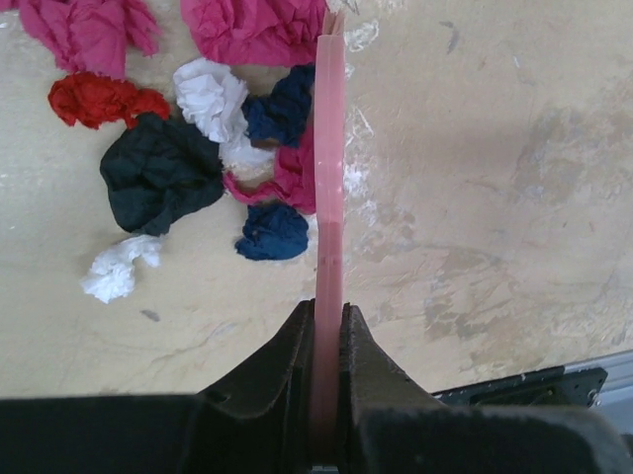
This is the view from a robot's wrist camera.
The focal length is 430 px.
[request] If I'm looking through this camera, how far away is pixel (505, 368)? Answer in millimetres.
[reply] 452 mm.
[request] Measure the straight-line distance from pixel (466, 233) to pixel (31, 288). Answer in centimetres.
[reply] 30.8 cm.
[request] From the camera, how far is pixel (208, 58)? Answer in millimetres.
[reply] 214 mm.
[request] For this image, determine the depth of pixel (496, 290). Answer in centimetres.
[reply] 38.6 cm.
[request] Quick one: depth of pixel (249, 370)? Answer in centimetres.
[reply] 8.9 cm.
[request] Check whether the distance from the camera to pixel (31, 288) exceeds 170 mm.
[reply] Yes.
